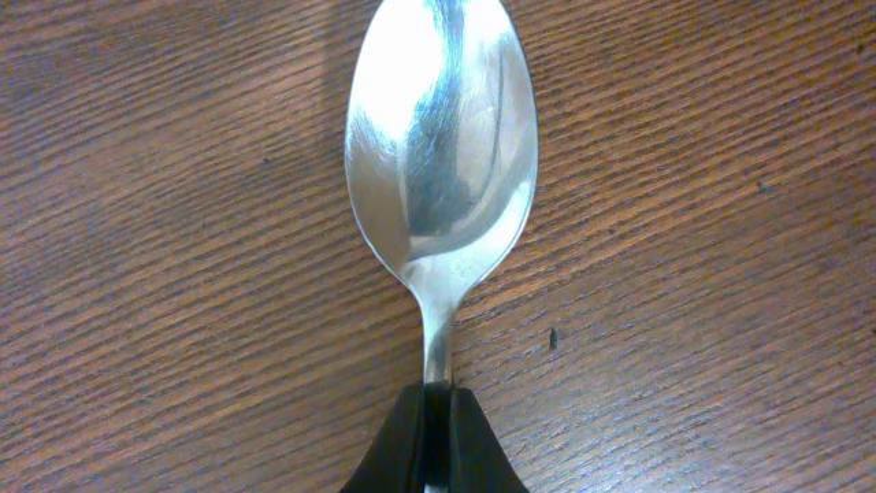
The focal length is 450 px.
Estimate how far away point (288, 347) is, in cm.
10.1
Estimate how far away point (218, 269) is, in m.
0.103
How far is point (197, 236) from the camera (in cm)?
10.4
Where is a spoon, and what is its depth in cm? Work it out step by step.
Pixel: (442, 128)
Edge pixels: (349, 193), (533, 193)
Span in the image = 533 − 349 = 184 px
Real span ≈ 4.1 cm
Depth = focal length × real span / span in the image = 450 × 4.1 / 184 = 10.0 cm
